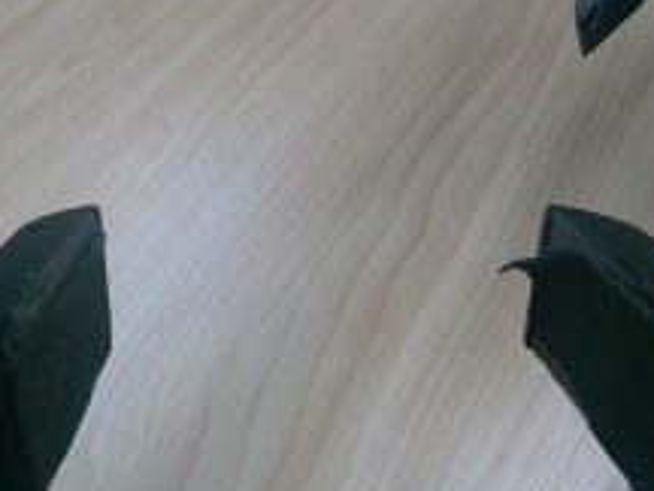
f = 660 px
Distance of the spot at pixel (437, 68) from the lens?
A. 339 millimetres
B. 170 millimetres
A. 339 millimetres

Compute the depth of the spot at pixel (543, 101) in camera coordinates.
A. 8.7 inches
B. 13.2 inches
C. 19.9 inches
B. 13.2 inches

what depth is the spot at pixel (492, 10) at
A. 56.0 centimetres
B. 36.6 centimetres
B. 36.6 centimetres

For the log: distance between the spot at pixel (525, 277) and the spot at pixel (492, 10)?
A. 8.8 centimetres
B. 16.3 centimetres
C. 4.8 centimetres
B. 16.3 centimetres

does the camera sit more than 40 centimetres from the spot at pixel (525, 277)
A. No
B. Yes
A. No

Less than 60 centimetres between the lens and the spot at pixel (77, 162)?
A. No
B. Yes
B. Yes

